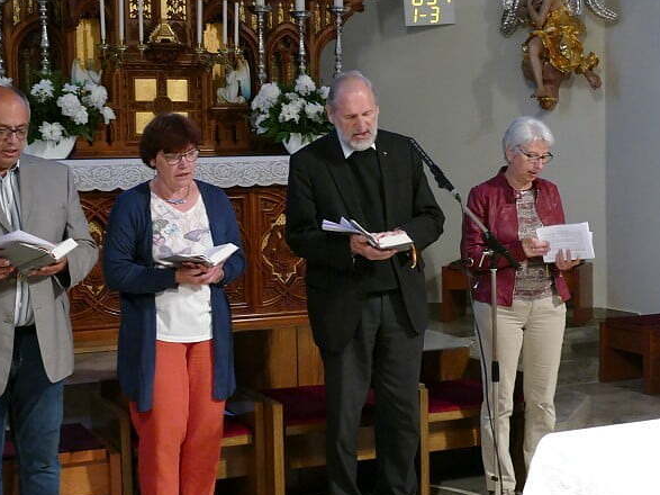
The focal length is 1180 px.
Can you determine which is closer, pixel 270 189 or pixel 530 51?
pixel 270 189

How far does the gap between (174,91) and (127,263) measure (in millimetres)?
3298

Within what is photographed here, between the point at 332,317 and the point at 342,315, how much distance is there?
0.13ft

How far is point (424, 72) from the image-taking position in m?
8.62

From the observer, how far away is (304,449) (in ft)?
16.4

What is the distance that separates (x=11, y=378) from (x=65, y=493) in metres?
0.67

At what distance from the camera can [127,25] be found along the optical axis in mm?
7146

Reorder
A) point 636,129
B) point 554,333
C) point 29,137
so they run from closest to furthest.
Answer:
point 554,333 → point 29,137 → point 636,129

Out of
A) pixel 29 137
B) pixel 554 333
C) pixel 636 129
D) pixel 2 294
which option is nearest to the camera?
pixel 2 294

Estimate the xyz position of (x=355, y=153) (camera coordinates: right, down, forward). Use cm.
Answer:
(10, -36, 453)

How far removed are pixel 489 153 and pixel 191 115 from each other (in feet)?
7.67

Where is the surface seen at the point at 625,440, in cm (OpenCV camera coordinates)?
(65, 42, 260)

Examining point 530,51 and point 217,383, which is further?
point 530,51

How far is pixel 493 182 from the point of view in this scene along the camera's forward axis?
492cm

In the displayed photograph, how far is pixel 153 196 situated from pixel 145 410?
79 centimetres

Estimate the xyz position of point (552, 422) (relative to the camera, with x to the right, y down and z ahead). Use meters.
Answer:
(0.93, 0.73, 4.94)

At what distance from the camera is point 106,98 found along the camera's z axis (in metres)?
6.88

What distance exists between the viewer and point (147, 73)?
24.0 feet

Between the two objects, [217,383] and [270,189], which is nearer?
[217,383]

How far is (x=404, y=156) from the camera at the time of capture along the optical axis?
4.58m

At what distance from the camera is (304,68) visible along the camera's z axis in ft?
24.1

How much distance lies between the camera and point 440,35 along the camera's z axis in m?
8.56

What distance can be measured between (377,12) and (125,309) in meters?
4.84
